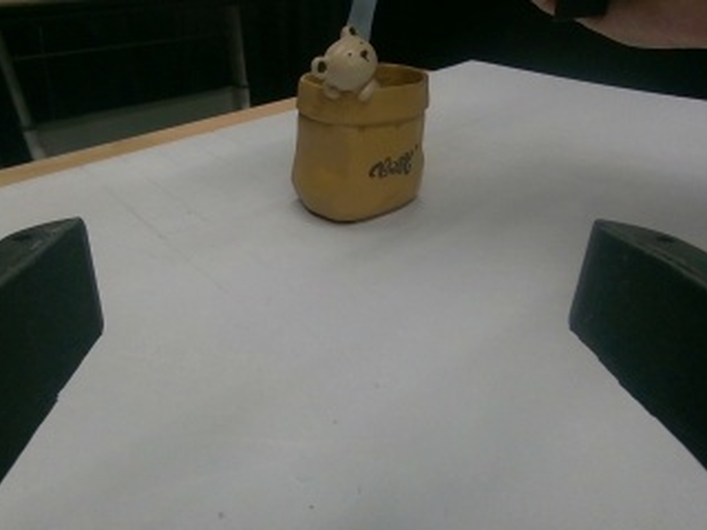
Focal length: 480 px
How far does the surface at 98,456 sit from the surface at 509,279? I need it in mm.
Roughly 197mm
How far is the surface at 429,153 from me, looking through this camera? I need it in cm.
Roughly 39.0cm
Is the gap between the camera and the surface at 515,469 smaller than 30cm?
Yes
